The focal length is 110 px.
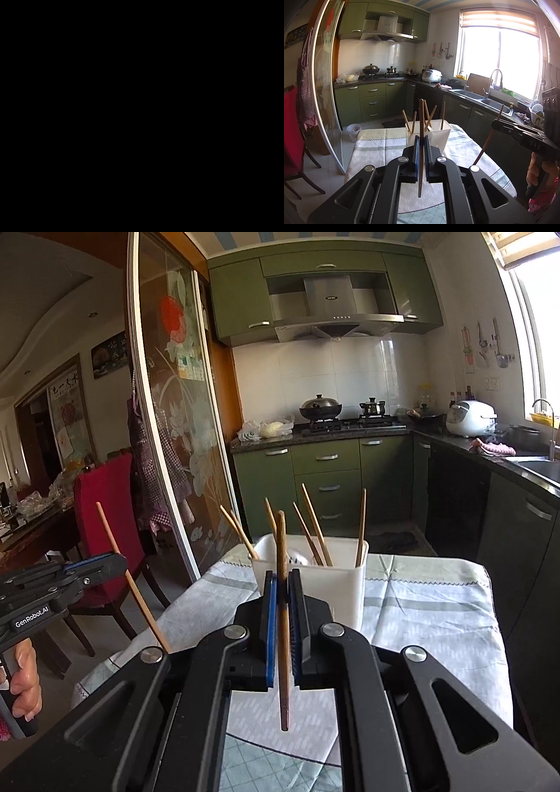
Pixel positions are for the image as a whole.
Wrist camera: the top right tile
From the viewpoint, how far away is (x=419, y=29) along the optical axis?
66.16 inches

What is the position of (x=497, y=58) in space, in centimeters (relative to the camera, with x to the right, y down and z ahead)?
(112.5, -80.4, 109.3)

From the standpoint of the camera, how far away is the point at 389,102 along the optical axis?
1.86 meters

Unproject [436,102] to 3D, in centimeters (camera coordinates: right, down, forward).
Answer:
(20.8, -13.3, 136.8)

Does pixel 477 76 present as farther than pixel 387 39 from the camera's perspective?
No

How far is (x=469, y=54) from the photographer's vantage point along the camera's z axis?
1478mm

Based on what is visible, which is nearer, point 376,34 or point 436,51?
point 376,34

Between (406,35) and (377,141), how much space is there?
1865 mm

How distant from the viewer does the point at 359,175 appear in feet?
0.19

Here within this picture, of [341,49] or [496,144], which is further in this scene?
[341,49]

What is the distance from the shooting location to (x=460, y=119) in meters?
1.11

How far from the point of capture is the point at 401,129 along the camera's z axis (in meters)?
0.57

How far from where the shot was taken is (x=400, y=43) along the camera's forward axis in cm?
197.5

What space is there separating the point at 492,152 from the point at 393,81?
1.75 metres

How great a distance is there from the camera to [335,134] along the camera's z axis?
100.7 centimetres

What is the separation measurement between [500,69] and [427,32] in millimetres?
1649

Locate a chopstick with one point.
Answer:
[421,120]

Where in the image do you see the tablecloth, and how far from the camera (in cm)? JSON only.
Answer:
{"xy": [373, 150], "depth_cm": 40.5}

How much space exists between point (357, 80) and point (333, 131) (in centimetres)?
94.0
